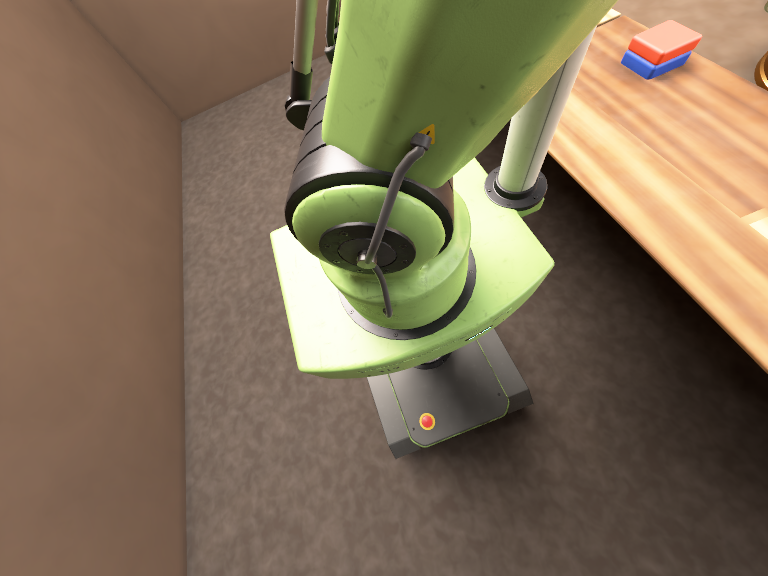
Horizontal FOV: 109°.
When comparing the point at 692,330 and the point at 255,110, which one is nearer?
the point at 692,330

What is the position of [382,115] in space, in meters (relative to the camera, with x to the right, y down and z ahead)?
(-0.001, -0.085, 0.137)

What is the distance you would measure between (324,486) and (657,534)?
1058mm

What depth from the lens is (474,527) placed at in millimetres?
909

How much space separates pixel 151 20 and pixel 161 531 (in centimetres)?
290.3

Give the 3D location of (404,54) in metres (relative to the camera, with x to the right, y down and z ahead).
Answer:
(0.008, -0.094, 0.111)

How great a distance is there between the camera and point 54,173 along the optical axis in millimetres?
1166

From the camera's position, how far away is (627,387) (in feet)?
3.193

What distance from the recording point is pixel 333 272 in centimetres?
30.2

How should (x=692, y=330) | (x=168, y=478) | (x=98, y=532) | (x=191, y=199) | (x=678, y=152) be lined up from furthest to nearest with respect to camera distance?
(x=191, y=199) → (x=168, y=478) → (x=692, y=330) → (x=98, y=532) → (x=678, y=152)

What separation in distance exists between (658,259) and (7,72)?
89.72 inches

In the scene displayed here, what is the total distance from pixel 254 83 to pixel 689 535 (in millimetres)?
3489

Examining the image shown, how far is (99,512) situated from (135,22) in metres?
2.754

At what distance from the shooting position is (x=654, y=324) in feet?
3.389

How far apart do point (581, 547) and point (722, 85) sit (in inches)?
47.55

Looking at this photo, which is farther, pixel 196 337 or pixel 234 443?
pixel 196 337

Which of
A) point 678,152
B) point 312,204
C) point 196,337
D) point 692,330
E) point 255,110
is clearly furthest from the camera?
point 255,110

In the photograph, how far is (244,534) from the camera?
1.039m

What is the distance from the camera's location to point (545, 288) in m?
1.170

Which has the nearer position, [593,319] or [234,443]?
[593,319]

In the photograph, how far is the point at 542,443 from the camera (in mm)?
960

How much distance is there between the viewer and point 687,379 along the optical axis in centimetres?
94.7

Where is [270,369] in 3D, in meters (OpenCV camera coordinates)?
(-0.527, 0.379, 1.286)
